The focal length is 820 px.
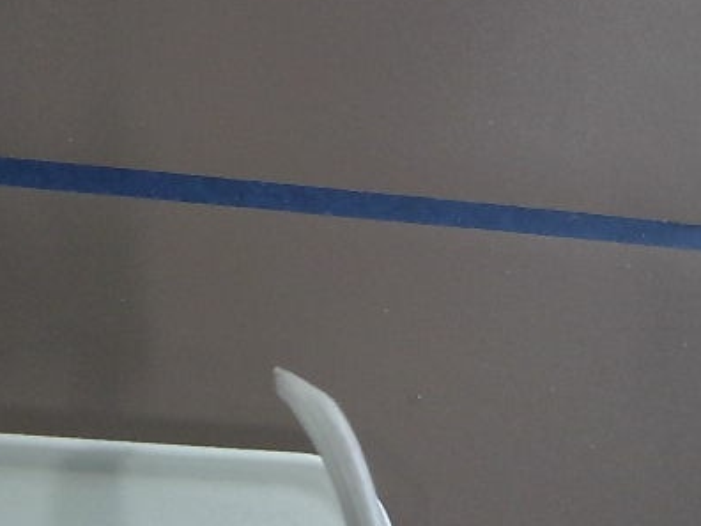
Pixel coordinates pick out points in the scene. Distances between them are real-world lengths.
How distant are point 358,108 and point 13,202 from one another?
0.12 metres

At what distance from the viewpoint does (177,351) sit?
0.911ft

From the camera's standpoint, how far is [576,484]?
0.29 metres

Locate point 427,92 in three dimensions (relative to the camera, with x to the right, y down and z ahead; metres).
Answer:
(0.029, -0.063, 0.305)

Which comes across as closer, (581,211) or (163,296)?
(163,296)

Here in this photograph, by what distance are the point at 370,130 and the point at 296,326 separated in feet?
0.25

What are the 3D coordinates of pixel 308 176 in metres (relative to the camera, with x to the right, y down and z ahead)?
(-0.015, -0.031, 0.294)

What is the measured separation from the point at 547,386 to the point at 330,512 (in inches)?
3.49

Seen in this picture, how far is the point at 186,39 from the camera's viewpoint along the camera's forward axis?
0.963 feet

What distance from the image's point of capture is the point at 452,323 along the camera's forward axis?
0.966 feet

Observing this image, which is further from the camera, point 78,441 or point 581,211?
point 581,211

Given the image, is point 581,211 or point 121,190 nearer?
point 121,190

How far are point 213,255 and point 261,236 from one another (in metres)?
0.02

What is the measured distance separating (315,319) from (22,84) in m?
0.13

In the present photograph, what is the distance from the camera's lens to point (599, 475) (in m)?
0.29

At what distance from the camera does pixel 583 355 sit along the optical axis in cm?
30.0

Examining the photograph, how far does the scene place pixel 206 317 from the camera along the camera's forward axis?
0.28 m

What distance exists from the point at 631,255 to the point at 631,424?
0.06 meters

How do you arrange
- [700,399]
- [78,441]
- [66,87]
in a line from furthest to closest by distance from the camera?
[700,399] > [66,87] > [78,441]

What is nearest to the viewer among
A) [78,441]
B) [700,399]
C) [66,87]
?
[78,441]

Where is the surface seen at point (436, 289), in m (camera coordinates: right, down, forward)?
(0.031, 0.009, 0.295)

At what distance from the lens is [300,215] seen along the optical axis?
0.29 m

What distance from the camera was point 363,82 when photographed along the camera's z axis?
302 millimetres
